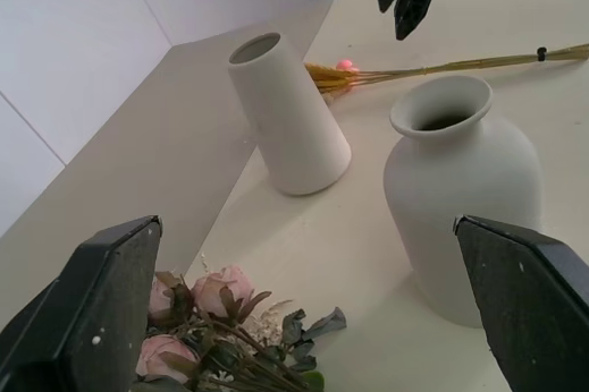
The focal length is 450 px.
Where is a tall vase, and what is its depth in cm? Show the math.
Position in the image: (460, 161)
Edges: (396, 225), (540, 172)
Apparent size = sqrt((540 - 396)^2 + (225 - 172)^2) = 153 px
Real size: about 7.3 cm
Depth = focal length * real size / apparent size = 450 * 7.3 / 153 = 21.5 cm
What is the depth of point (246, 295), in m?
0.30
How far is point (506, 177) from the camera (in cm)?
20.5
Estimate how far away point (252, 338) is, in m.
0.31
